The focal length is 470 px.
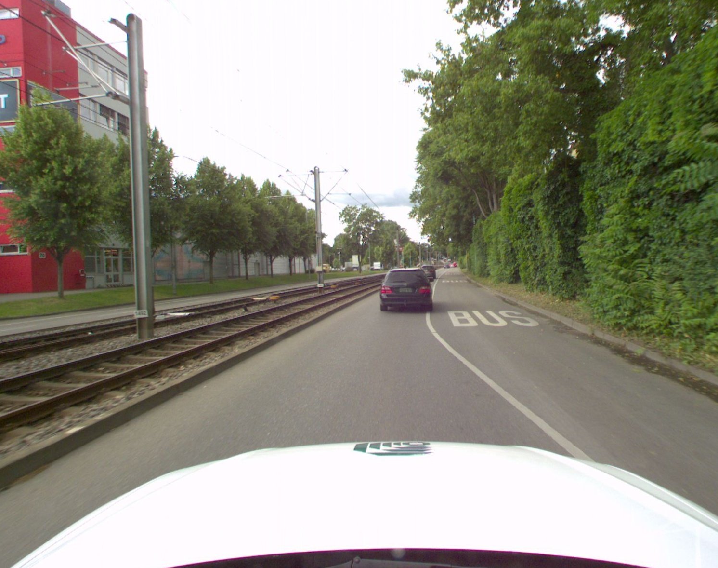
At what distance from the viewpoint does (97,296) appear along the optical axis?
108ft

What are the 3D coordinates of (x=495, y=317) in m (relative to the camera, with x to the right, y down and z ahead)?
(3.90, 0.93, 13.09)

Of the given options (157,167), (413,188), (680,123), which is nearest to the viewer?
(680,123)

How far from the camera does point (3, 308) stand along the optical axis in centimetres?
2598

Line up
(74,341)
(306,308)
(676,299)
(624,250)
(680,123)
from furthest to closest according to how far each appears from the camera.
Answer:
1. (306,308)
2. (74,341)
3. (624,250)
4. (676,299)
5. (680,123)

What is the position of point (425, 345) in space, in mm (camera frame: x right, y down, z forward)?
(1300, 1138, 8865)

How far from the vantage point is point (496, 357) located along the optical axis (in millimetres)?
7557

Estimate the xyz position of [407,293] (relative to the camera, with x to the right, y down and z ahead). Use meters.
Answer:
(1.57, 0.29, 14.57)

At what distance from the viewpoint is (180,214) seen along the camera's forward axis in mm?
37653

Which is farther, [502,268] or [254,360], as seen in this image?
[502,268]

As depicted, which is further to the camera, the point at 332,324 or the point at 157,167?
the point at 157,167

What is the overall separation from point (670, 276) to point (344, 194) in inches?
859

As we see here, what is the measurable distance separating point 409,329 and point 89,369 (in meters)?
6.46

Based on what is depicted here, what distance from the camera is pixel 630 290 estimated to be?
8037 mm

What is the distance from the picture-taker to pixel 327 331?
36.2 ft

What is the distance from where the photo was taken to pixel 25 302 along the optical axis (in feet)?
92.1

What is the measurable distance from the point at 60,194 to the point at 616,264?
1166 inches

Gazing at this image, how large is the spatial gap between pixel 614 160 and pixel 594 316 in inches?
141

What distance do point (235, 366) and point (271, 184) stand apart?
61272mm

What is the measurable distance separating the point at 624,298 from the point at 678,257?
5.62 feet

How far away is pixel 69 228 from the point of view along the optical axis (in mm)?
28018

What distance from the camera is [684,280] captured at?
6.88 metres

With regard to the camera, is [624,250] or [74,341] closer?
[624,250]
